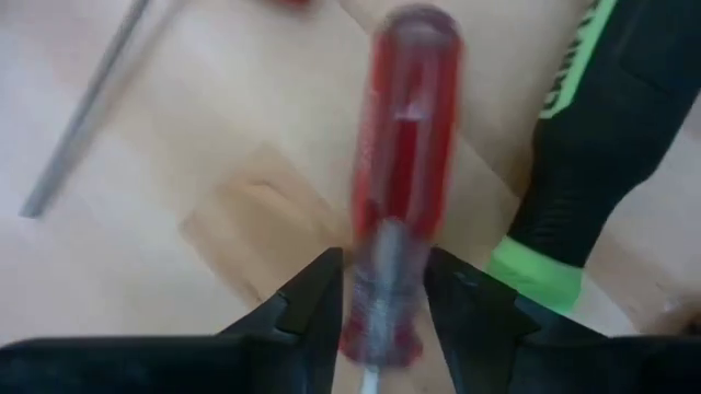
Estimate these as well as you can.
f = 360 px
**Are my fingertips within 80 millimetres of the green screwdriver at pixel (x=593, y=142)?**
yep

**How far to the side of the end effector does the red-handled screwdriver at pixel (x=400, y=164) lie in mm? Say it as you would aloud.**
right by two millimetres

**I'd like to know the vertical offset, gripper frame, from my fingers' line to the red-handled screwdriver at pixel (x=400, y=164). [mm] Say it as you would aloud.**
up by thirty-two millimetres

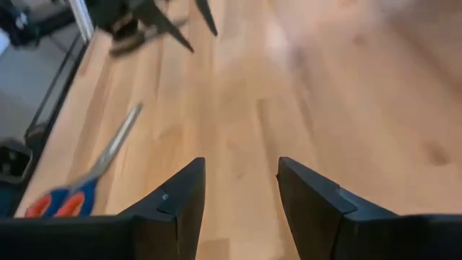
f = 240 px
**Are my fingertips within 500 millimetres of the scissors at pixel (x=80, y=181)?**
yep

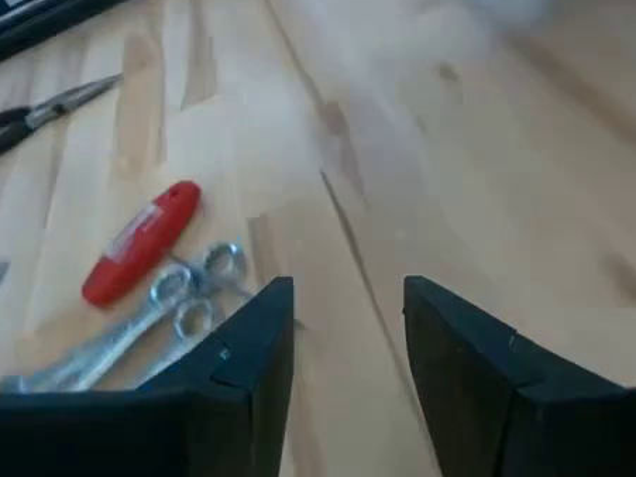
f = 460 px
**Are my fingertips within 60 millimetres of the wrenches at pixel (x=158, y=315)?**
nope

